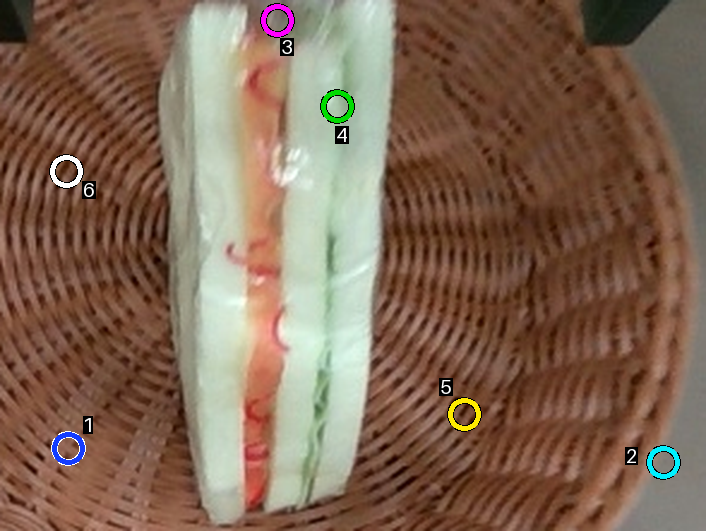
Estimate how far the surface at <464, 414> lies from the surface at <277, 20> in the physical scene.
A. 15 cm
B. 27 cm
A.

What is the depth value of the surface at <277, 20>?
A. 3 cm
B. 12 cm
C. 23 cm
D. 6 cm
C.

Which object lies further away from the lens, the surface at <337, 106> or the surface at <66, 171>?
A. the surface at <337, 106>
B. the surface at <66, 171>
B.

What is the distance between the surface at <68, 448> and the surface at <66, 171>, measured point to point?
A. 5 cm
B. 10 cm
B.

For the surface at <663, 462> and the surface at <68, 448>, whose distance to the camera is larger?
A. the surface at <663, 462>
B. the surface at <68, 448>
A.

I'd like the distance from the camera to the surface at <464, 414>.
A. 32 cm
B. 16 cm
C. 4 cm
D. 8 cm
A.

